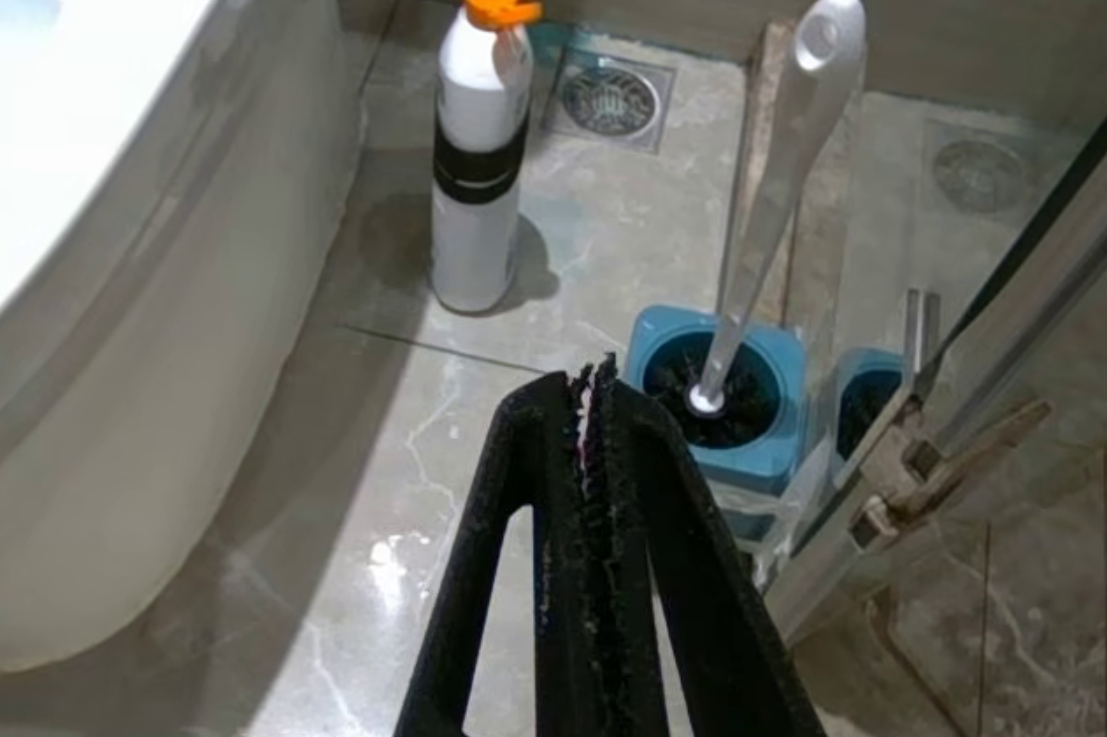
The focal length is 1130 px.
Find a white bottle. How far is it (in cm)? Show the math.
Position in the image: (488, 48)
Edges: (436, 138), (523, 147)
Apparent size = √((523 - 436)² + (147 - 138)²) = 87 px
Physical size ≈ 5.5 cm
Depth = focal length × physical size / apparent size = 1130 × 5.5 / 87 = 71.4 cm
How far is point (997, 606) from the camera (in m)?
0.728
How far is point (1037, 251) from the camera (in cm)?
35.5
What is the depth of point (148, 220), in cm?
45.6
